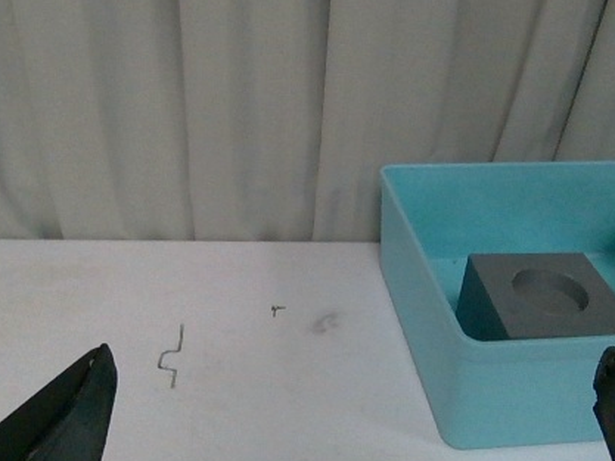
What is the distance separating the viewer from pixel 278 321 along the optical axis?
0.501 m

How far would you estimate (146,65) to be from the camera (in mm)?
496

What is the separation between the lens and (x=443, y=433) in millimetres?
397

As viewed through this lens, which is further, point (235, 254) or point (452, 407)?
point (235, 254)

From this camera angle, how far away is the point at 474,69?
52.0 cm

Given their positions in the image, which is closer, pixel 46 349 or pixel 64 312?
pixel 46 349

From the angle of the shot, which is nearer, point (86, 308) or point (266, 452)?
point (266, 452)

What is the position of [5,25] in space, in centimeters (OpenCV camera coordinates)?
(-24.7, -16.7, 47.0)

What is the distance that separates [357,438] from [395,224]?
0.566 feet

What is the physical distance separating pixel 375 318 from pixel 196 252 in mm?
193

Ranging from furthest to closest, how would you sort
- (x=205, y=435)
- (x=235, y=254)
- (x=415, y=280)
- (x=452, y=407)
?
(x=235, y=254), (x=415, y=280), (x=205, y=435), (x=452, y=407)

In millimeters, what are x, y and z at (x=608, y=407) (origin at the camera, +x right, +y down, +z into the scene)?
(50, 29, 99)

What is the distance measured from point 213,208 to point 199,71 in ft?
0.468

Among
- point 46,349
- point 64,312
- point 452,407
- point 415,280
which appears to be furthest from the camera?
point 64,312

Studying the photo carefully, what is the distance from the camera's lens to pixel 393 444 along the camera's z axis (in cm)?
39.9

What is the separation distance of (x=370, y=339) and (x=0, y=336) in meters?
0.305

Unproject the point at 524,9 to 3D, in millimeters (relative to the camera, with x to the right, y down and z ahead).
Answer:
(180, -184, 492)

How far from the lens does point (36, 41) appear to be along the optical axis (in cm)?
46.5

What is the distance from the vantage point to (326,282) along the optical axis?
21.70 inches

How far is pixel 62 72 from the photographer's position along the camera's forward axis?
48.3 cm

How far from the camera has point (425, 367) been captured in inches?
16.84

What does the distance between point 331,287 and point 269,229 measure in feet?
0.327

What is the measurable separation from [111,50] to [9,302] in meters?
0.238
